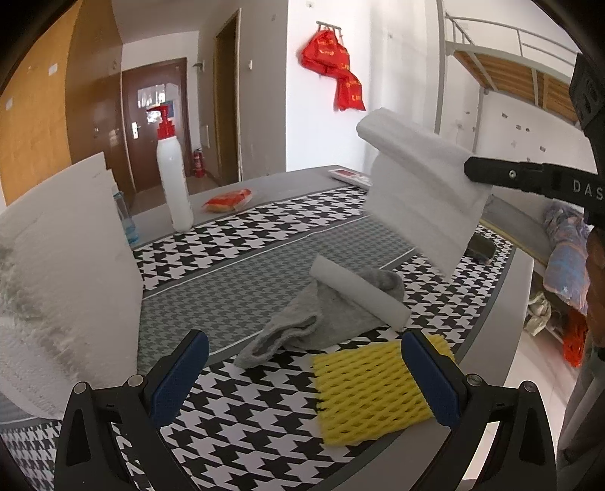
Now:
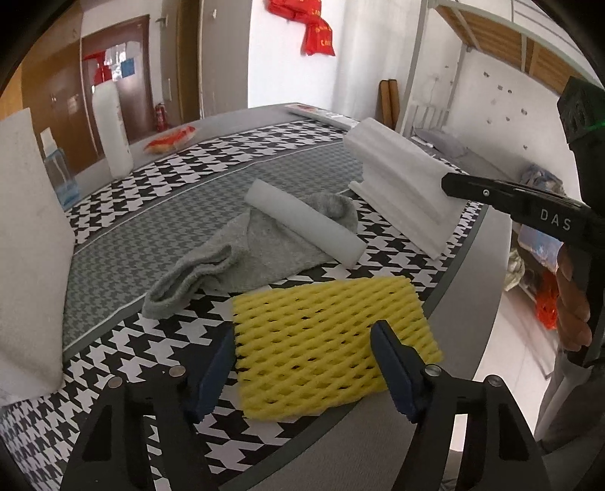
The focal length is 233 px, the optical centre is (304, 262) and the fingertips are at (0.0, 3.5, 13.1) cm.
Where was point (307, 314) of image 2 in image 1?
[370, 367]
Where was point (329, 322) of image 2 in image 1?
[386, 372]
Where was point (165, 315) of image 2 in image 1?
[252, 365]
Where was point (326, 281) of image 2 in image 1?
[381, 342]
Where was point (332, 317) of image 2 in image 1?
[388, 368]
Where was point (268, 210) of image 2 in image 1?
[331, 282]
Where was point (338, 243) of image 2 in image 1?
[389, 310]
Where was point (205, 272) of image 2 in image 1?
[296, 334]
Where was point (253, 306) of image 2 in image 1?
[330, 363]
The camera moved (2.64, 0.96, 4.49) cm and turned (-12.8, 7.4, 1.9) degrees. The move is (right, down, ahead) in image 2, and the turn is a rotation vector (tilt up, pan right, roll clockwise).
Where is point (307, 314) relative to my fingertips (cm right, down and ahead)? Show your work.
In image 1: (370, 367)
Lens distortion: too large to triangulate
Depth by eye ≈ 12.2 cm
Right of the camera = (x − centre x) × depth ÷ focal length = (307 − 304) × 12.2 ÷ 233 = 0.2 cm
Down from the camera = (y − centre y) × depth ÷ focal length = (314 − 262) × 12.2 ÷ 233 = 2.7 cm
From the fingertips = (right, down, depth) − fingertips = (0.2, 2.7, 12.2) − (0.0, 3.5, 13.1) = (0.2, -0.8, -0.9) cm
Is that point where the fingertips would close? yes
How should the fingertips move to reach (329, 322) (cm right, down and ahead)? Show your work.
In image 1: (386, 372)
Lens distortion: too large to triangulate
Depth by eye ≈ 11.9 cm
Right of the camera = (x − centre x) × depth ÷ focal length = (329 − 304) × 11.9 ÷ 233 = 1.3 cm
Down from the camera = (y − centre y) × depth ÷ focal length = (322 − 262) × 11.9 ÷ 233 = 3.1 cm
From the fingertips = (right, down, depth) − fingertips = (1.3, 3.1, 11.9) − (0.0, 3.5, 13.1) = (1.3, -0.4, -1.2) cm
Is that point where the fingertips would close? yes
